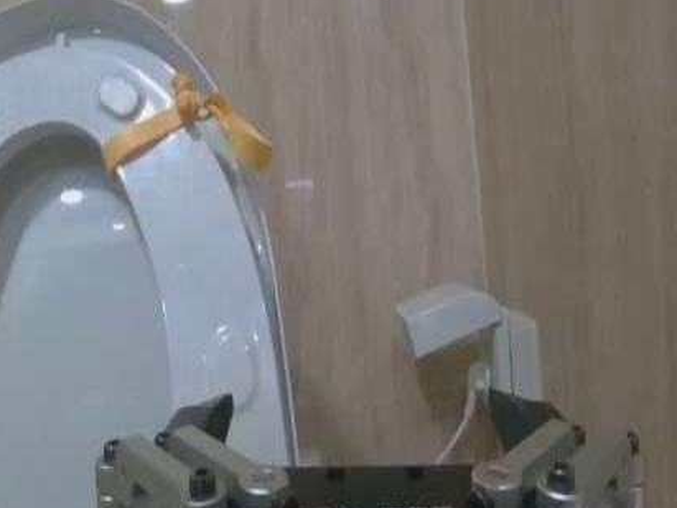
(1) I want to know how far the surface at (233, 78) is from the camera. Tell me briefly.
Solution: From where the picture was taken, the surface at (233, 78) is about 70 cm away.
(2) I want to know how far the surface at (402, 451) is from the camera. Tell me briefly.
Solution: From where the picture was taken, the surface at (402, 451) is about 67 cm away.
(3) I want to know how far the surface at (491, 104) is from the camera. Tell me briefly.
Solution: From where the picture was taken, the surface at (491, 104) is about 71 cm away.
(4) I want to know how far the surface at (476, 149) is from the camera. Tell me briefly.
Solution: From where the picture was taken, the surface at (476, 149) is about 70 cm away.
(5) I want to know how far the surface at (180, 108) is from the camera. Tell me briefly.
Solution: From where the picture was taken, the surface at (180, 108) is about 43 cm away.
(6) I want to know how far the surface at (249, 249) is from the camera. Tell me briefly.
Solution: From where the picture was taken, the surface at (249, 249) is about 39 cm away.
